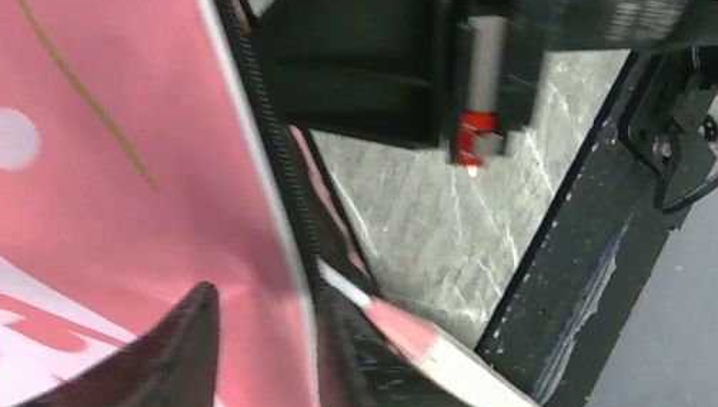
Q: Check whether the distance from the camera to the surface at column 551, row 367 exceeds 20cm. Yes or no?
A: Yes.
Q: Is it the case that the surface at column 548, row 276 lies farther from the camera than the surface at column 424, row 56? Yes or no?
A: Yes.
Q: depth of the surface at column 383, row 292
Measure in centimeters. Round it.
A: 36cm.
